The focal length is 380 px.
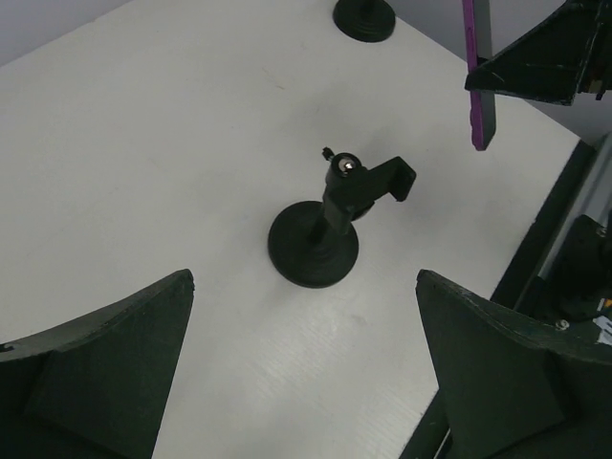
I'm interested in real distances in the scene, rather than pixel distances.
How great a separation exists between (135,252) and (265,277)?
15.3cm

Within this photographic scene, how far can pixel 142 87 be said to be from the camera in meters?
0.528

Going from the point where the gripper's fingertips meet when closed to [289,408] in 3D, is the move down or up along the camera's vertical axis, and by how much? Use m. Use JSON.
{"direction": "down", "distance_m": 0.163}

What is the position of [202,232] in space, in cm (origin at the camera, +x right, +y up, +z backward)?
(-12.8, 0.3, -45.4)

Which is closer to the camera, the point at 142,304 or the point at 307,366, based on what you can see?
the point at 142,304

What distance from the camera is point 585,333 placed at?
1.535 ft

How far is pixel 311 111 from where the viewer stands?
557 millimetres

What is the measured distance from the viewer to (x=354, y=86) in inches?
23.28

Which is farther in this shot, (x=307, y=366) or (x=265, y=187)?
(x=265, y=187)

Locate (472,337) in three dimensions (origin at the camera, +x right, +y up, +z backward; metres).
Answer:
(0.044, -0.027, -0.099)

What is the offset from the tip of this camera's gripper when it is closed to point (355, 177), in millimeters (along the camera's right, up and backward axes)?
(39, 63, -145)

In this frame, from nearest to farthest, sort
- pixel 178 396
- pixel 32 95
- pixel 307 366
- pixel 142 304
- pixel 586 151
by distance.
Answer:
pixel 142 304
pixel 178 396
pixel 307 366
pixel 32 95
pixel 586 151

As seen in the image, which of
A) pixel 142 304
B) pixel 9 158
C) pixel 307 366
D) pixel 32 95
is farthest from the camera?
pixel 32 95

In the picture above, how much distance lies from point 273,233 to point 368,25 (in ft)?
1.396

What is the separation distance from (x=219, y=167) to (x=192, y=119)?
8.8 cm

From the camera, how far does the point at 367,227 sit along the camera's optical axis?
492 millimetres

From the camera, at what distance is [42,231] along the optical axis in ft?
1.393

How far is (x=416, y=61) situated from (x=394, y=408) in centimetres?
54.7

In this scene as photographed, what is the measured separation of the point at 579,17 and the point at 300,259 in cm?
32.4

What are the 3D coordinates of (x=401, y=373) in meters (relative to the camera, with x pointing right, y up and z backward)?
(0.105, -0.155, -0.422)

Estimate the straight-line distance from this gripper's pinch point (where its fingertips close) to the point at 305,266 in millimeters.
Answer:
294

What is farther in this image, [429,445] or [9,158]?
[9,158]

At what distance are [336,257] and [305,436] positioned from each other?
197 mm

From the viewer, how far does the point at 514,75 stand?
28.9 cm

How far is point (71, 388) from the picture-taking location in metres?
0.074

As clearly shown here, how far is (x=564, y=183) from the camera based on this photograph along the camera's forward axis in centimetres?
57.9

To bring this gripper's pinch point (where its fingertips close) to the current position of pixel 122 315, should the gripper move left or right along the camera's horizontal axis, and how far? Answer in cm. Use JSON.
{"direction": "left", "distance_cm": 4.7}
